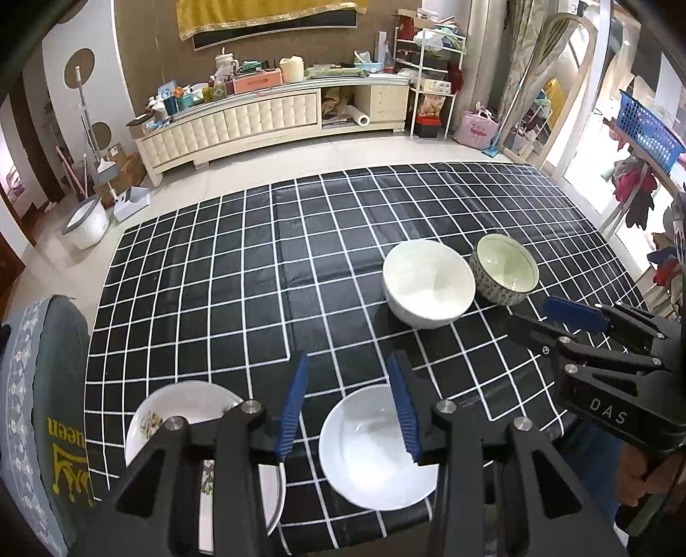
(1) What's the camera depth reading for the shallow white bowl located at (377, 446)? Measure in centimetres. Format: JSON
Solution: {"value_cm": 22.4}
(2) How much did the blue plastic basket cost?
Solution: I can't tell the basket's price from a photo.
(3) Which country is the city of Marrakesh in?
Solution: Morocco
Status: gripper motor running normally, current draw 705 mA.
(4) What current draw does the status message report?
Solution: 705 mA
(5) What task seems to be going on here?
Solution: Handling or arranging dishes
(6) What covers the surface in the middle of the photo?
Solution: A black cloth with white grid lines
